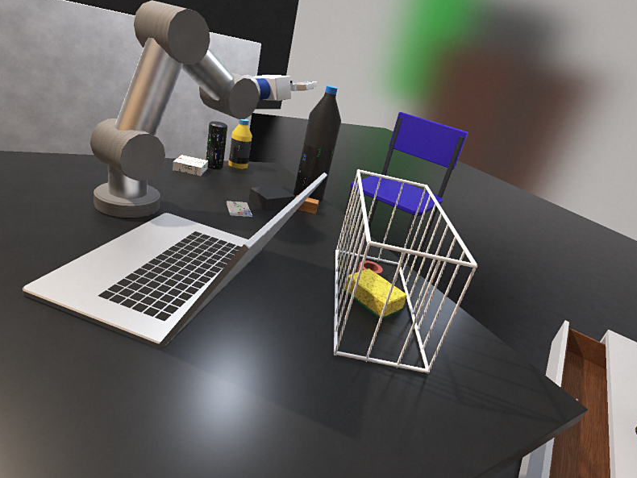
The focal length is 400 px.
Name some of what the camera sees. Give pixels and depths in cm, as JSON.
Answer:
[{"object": "bottle", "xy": [318, 144], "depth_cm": 106.6}, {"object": "can", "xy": [216, 144], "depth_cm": 117.5}, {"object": "card", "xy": [239, 209], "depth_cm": 99.1}, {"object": "laptop", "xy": [156, 275], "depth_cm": 65.9}]

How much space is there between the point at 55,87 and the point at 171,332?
44.93 inches

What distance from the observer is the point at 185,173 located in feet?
3.70

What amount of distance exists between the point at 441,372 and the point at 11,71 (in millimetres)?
1422

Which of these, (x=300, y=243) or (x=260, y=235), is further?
(x=300, y=243)

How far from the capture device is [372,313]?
2.339 feet

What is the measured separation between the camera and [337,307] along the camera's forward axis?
676mm

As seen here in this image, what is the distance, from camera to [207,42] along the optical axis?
80.6 cm

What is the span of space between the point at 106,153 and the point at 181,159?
1.208ft

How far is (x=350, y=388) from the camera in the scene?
0.55m

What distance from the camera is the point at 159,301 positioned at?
0.60 metres

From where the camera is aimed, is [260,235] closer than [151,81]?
Yes

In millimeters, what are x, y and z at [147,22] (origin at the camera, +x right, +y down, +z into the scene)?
(-324, -412, 759)

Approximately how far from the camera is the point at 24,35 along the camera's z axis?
1159 mm

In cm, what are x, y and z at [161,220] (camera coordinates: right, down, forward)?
(-32.6, -3.8, 83.1)

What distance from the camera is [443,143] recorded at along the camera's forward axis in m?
2.27

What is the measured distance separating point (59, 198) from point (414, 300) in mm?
768

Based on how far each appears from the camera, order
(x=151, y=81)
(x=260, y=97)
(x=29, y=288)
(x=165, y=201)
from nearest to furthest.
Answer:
(x=29, y=288), (x=151, y=81), (x=165, y=201), (x=260, y=97)
